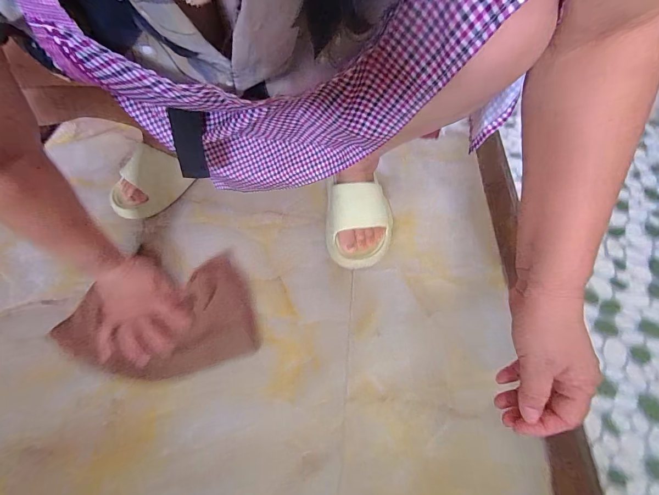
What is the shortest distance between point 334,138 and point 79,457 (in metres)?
0.476

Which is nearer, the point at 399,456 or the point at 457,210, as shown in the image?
the point at 399,456

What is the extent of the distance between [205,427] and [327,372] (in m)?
0.166

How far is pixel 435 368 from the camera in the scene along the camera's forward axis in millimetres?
437

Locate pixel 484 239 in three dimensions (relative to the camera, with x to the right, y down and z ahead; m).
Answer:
(0.268, -0.014, 0.554)

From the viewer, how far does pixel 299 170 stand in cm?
39.0

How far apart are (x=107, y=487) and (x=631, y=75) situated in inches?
24.32

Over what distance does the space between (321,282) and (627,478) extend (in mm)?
396

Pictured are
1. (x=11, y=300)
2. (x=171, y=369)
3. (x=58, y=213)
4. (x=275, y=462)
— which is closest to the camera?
(x=58, y=213)

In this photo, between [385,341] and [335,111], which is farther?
[385,341]

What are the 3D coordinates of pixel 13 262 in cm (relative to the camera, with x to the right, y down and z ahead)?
(-51.5, 2.4, 52.3)

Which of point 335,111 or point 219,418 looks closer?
point 335,111

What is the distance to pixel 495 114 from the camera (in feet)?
0.945

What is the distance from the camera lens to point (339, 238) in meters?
0.516

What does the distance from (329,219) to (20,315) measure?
493 mm

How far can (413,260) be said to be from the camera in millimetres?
536

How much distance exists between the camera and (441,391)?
1.378ft

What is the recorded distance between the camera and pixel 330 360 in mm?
445

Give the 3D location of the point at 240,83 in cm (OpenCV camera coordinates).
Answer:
(-5.4, -9.9, 19.5)

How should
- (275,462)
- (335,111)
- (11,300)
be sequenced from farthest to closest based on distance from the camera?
(11,300), (275,462), (335,111)

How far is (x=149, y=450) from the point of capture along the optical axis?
39.2 cm

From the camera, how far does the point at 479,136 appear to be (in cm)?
31.2

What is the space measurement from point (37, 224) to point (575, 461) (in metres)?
0.605
